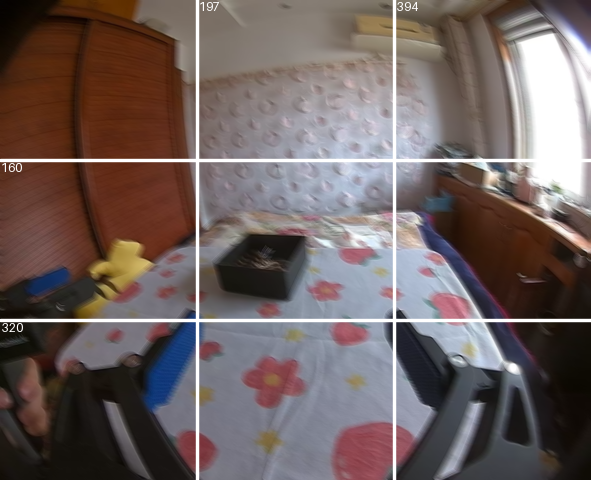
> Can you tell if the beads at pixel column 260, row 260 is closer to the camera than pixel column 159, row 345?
no
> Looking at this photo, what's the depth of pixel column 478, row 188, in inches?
47.4 in
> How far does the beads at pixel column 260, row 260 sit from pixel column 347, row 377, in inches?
10.1 in
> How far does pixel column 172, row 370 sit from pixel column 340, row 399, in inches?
7.4 in
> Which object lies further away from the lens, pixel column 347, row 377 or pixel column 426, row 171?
pixel column 426, row 171
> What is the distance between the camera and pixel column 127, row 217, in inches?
33.7 in
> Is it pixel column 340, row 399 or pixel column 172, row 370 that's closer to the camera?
pixel column 172, row 370
